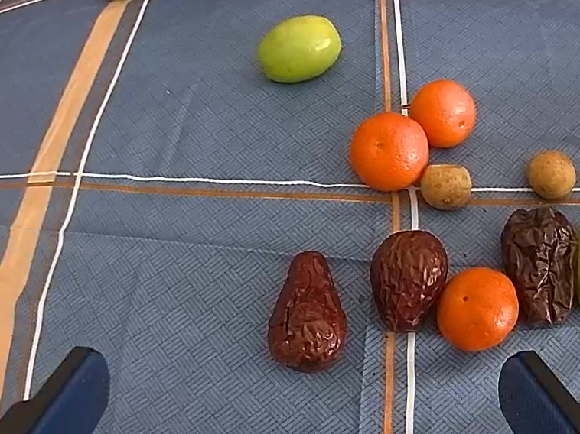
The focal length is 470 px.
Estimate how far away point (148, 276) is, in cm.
23.9
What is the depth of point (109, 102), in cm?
30.5
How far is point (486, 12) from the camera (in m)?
0.29
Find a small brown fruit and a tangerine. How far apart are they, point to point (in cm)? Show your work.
Small brown fruit: pixel (446, 184), depth ≈ 22.0 cm
Tangerine: pixel (387, 143), depth ≈ 22.2 cm
Difference across the image ≈ 3.5 cm
Depth difference = 22.2 − 22.0 = 0.2 cm
Straight-line distance = √(difference across the image² + depth difference²) = √(3.5² + 0.2²) = 3.5 cm
